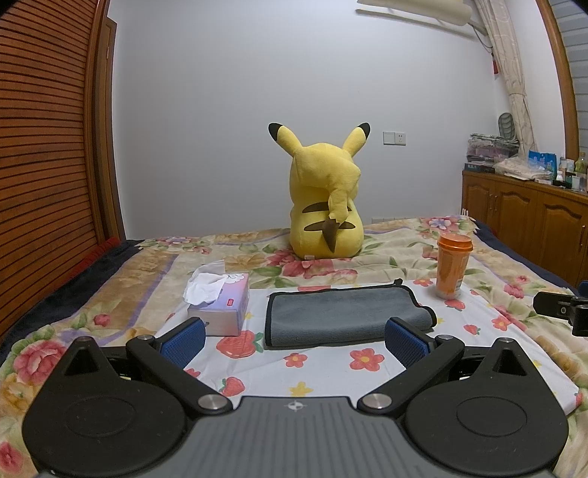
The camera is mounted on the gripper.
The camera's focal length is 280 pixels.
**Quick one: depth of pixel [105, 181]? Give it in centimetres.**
81.6 cm.

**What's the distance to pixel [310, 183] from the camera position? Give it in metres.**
0.793 m.

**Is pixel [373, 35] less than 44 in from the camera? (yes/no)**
No.

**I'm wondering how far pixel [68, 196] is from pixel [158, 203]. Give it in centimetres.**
115.8 cm.

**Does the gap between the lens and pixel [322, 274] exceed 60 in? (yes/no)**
No.

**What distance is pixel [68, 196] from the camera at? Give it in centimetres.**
62.5 cm.

